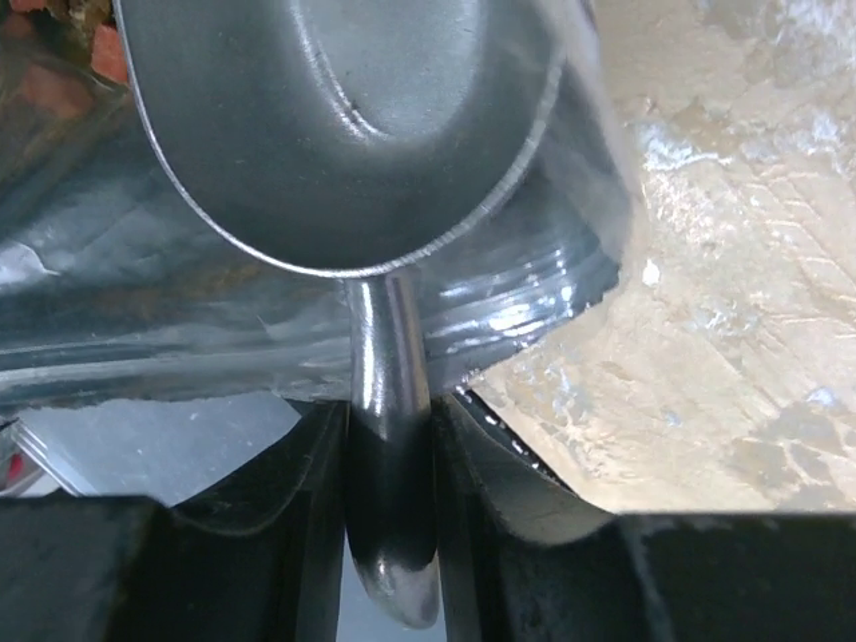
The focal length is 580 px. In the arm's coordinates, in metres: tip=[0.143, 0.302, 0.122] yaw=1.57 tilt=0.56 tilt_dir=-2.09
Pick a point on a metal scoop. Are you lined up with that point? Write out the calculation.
Metal scoop: pixel (352, 121)
Where the gripper would land: (525, 262)
Offset right in the picture: about -0.016 m
Offset up in the picture: about 0.072 m
Picture right, in the arm's axes = (cos(yaw), sin(yaw)) = (cos(1.57), sin(1.57)) = (0.001, 1.000)
Picture up, in the arm's axes = (-sin(yaw), cos(yaw)) = (-1.000, 0.001)
Move = offset right * picture right + offset up * picture up = -0.016 * (0.001, 1.000) + 0.072 * (-1.000, 0.001) = (-0.072, -0.016) m
Target = tip + move = (0.143, 0.302) + (-0.072, -0.016) = (0.071, 0.286) m
Length of the move = sqrt((-0.072)^2 + (-0.016)^2) = 0.074 m
Lined up (within 0.02 m)? 0.074 >= 0.02, so no
